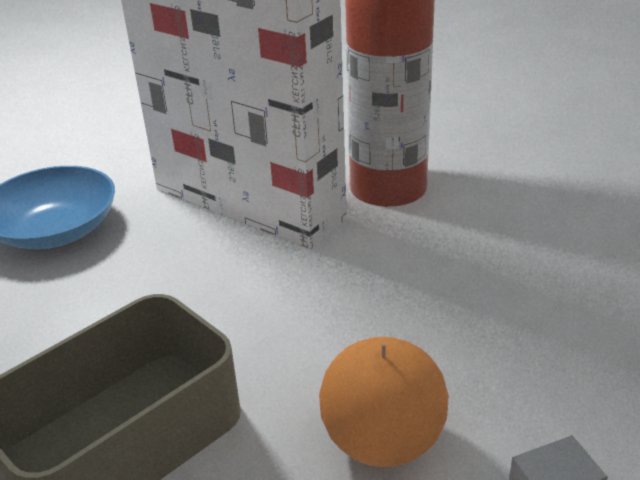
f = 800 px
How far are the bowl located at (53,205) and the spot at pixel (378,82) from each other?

approximately 13.3 inches

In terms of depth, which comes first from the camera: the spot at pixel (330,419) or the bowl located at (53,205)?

the spot at pixel (330,419)

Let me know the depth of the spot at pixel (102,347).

approximately 21.8 inches

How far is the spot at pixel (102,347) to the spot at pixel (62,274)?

approximately 6.3 inches

